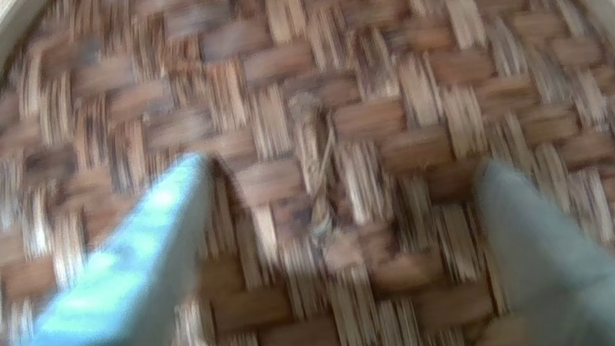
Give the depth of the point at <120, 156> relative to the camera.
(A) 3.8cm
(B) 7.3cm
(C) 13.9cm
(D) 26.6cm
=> C
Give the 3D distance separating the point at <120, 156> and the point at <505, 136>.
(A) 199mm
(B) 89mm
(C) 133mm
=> C
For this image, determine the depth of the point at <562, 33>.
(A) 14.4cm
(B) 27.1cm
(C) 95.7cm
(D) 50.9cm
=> A
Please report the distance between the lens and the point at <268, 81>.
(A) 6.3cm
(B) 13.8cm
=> B
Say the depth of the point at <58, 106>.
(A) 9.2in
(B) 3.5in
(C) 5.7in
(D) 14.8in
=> C
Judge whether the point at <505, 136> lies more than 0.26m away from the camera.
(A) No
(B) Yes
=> A
